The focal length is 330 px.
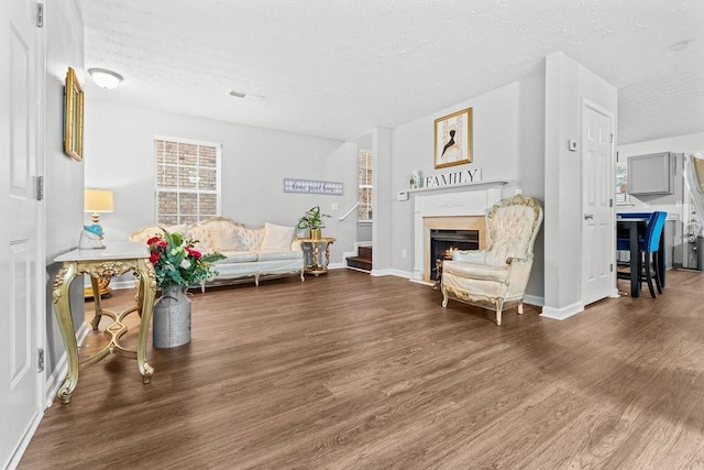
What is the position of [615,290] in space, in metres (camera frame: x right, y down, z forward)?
(3.09, 0.65, 3.83)

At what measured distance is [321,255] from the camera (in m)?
5.91

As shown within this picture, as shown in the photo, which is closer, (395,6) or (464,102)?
(395,6)

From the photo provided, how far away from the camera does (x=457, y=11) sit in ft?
8.15

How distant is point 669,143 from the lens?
6.00m

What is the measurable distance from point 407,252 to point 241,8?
385 cm

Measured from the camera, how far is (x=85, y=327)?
2.56 m

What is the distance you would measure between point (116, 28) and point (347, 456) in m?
3.53

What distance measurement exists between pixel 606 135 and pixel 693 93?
1533mm

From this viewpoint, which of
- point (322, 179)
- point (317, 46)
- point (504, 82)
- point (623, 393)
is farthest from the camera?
point (322, 179)

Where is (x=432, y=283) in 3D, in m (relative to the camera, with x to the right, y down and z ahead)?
(1.14, 0.68, 4.61)

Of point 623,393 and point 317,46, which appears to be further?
point 317,46

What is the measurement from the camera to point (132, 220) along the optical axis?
4.60m

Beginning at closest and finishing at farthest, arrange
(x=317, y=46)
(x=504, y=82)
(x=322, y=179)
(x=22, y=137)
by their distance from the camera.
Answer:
(x=22, y=137) < (x=317, y=46) < (x=504, y=82) < (x=322, y=179)

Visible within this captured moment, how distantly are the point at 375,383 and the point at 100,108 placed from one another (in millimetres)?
5018

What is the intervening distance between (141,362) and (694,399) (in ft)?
9.40

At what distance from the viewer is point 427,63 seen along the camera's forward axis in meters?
3.31

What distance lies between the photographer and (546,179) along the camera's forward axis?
315 centimetres

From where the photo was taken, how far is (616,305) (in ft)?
11.2

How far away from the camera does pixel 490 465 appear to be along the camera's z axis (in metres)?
1.18

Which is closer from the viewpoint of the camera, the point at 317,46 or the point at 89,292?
the point at 317,46

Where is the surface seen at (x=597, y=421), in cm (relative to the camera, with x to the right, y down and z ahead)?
(108, 82, 143)

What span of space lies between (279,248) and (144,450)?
13.1 ft
